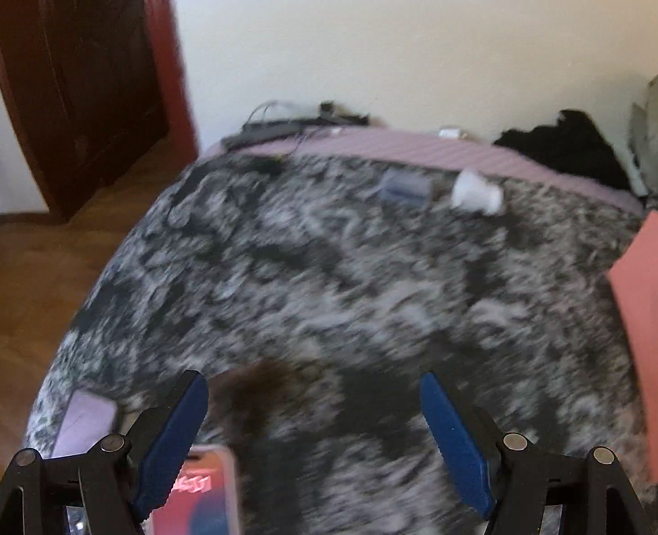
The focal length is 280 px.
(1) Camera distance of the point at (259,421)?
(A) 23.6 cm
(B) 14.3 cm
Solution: A
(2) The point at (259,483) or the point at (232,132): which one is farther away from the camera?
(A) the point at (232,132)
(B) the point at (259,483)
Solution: A
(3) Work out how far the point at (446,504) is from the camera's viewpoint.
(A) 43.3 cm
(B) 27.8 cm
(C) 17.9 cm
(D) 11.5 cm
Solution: C
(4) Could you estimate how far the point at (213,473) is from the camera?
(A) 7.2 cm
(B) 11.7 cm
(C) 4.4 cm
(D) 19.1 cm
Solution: D
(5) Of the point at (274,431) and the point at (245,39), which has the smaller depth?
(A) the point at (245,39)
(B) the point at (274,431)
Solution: B
